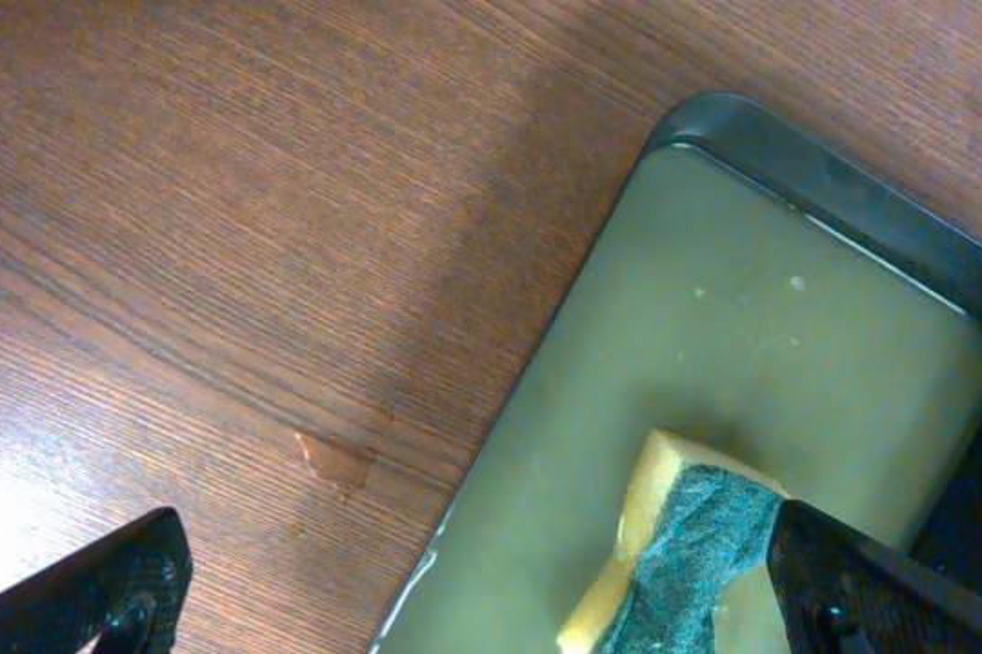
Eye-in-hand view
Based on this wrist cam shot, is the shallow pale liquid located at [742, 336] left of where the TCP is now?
No.
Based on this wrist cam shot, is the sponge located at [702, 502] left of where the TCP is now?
No.
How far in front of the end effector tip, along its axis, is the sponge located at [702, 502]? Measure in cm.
8.6 centimetres.
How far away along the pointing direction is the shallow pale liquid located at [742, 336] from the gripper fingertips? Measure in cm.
13.4 centimetres.
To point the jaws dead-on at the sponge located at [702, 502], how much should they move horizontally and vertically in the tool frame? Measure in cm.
7.7 centimetres to the right, 7.2 centimetres down.
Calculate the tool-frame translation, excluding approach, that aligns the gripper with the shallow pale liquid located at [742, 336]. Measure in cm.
10.1 centimetres to the right, 3.2 centimetres down.
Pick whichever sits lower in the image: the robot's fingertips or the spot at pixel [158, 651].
The spot at pixel [158, 651].
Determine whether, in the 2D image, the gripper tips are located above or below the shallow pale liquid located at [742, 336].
Below.
